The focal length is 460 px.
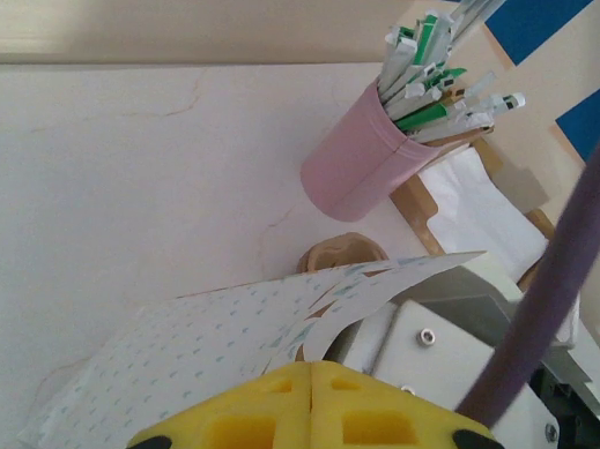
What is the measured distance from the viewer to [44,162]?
0.414 meters

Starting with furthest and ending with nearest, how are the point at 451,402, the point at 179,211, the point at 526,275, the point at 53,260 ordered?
the point at 526,275 → the point at 179,211 → the point at 53,260 → the point at 451,402

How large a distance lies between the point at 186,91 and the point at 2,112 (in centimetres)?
19.2

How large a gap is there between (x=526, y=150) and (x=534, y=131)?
3.5 cm

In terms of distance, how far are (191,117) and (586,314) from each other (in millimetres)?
689

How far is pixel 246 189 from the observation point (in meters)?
0.512

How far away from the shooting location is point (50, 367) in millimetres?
344

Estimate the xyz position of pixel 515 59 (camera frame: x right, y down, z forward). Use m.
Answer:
(0.357, -0.274, 0.740)

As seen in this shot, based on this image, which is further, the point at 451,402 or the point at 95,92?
the point at 95,92

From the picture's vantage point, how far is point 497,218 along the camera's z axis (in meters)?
0.680

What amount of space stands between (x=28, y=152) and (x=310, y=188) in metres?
0.294

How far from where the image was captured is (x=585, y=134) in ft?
2.246

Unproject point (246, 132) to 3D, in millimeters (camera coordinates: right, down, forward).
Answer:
(-65, -113, 554)

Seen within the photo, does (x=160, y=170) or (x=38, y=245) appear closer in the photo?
(x=38, y=245)

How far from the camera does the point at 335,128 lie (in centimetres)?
51.3

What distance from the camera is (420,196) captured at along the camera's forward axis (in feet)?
1.929

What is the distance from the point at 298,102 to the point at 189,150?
0.644ft

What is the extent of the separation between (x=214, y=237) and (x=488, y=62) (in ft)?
1.950

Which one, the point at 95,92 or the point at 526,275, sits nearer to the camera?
the point at 95,92

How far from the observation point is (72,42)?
47.5cm

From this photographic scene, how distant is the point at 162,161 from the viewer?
1.563 ft

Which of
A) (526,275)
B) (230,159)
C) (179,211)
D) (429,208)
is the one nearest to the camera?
(179,211)

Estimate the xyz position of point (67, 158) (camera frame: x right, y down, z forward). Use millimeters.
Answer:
(-219, -62, 427)
